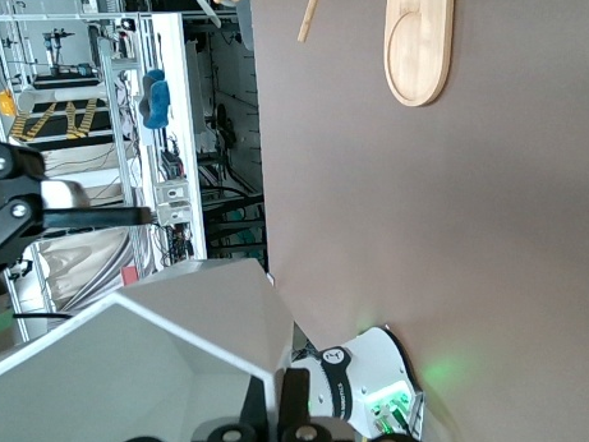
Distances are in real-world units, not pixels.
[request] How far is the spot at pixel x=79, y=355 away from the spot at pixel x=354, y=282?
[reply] about 34.2 in
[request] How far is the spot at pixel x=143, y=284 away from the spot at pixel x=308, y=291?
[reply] about 43.7 in
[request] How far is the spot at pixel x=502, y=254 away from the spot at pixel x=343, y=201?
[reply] about 16.7 in
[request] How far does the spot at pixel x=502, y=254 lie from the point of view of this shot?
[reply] about 23.9 in
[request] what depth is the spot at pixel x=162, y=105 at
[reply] about 107.6 in
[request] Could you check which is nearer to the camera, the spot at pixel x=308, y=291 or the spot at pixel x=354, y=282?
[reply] the spot at pixel x=354, y=282
